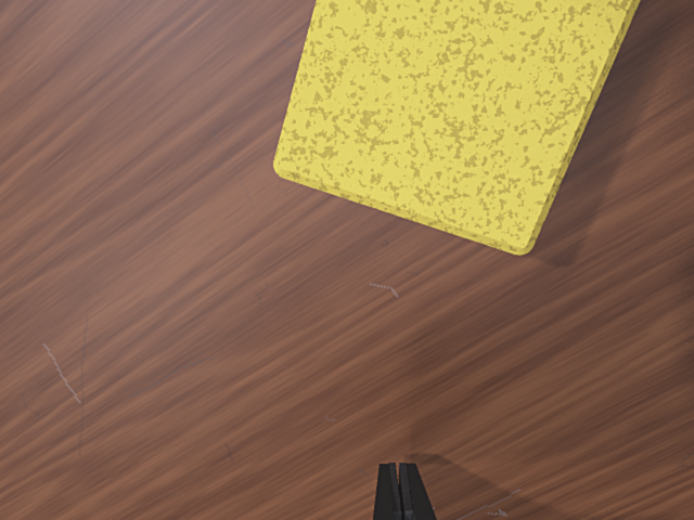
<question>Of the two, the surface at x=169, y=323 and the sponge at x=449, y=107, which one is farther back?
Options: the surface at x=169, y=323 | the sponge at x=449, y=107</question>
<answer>the surface at x=169, y=323</answer>
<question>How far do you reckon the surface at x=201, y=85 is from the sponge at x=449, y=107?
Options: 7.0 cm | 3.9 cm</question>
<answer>7.0 cm</answer>
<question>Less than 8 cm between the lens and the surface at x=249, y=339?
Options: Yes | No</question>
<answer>No</answer>
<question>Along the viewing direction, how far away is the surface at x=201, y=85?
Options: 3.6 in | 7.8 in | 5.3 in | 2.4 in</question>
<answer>5.3 in</answer>
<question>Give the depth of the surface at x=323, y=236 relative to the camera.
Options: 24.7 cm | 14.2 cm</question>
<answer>14.2 cm</answer>
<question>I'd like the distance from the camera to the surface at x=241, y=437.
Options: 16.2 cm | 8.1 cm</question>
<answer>16.2 cm</answer>
